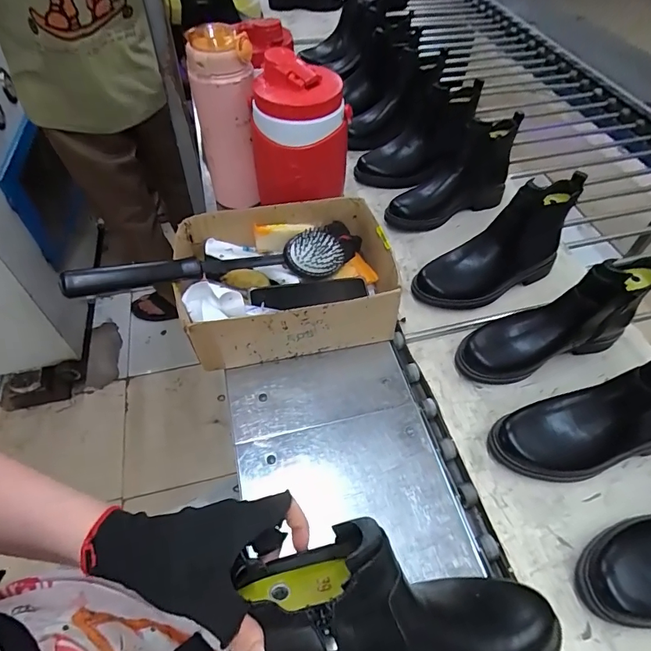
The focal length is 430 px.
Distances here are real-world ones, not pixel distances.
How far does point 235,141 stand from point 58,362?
994mm

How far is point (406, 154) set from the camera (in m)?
0.85

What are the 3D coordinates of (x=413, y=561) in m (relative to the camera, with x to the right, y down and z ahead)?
(0.090, 0.241, 0.442)

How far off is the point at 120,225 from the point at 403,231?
2.772ft

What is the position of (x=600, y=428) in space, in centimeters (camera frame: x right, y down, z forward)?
(31.6, 11.8, 49.8)

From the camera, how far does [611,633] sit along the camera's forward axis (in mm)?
429

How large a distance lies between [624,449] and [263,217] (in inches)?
21.20

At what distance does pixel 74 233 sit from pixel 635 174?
1434 mm

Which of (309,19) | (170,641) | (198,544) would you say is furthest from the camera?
(309,19)

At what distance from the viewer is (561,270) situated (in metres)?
0.74

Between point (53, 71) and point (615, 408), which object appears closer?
point (615, 408)

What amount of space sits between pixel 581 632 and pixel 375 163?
77.6 cm

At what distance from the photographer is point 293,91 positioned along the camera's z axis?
57.7cm

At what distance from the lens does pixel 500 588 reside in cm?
37.9

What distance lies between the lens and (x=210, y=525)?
11.94 inches

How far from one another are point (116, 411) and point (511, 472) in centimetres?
121.6

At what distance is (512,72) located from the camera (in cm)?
115.4

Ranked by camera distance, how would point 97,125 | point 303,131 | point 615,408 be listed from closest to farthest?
point 615,408 → point 303,131 → point 97,125

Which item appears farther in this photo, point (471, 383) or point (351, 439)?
point (471, 383)

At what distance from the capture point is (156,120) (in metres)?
1.01

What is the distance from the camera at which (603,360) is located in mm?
621

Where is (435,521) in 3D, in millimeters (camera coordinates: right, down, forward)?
(118, 210, 464)
